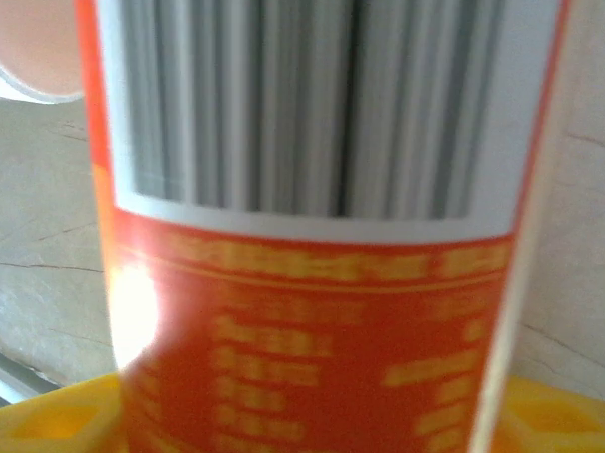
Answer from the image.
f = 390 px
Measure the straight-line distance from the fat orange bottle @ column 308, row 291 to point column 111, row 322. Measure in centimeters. 9.0 centimeters
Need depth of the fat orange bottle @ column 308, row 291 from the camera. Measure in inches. 1.8 inches
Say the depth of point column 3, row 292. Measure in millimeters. 124 millimeters
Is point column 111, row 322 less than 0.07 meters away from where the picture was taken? No
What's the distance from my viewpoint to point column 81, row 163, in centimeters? 10.3 centimeters
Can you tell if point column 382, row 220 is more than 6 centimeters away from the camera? No
